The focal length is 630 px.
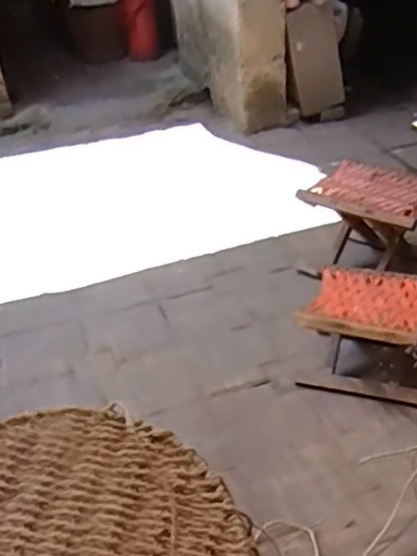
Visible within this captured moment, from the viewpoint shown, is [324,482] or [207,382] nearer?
[324,482]

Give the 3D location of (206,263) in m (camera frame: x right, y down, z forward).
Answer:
(-0.003, -0.035, 1.805)

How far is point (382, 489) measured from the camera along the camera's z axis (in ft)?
3.609

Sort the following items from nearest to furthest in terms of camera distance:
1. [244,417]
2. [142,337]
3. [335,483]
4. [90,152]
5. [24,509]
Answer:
1. [24,509]
2. [335,483]
3. [244,417]
4. [142,337]
5. [90,152]

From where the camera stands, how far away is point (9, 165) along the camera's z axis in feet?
8.798

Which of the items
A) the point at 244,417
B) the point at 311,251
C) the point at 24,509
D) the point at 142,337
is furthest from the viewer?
the point at 311,251

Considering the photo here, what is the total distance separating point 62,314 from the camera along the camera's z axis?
172.0 cm

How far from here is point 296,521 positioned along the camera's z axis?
1.061m

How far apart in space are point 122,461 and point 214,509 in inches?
3.26

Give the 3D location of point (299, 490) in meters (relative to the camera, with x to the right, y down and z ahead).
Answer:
(0.172, 0.401, 1.135)

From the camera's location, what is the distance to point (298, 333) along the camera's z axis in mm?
1488

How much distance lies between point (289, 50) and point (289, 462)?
1885 mm

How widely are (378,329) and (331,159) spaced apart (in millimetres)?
1484

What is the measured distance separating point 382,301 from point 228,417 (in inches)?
16.03

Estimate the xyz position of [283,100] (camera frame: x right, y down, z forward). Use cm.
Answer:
(31.6, -71.7, 272.4)

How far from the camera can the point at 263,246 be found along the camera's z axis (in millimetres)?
1898

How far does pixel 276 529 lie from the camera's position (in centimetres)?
103.9

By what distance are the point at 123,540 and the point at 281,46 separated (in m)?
2.456

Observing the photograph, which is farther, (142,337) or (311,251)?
(311,251)

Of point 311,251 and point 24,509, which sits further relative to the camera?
point 311,251

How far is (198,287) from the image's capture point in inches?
67.63

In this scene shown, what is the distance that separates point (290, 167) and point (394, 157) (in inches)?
16.40

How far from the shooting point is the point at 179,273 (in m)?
1.788
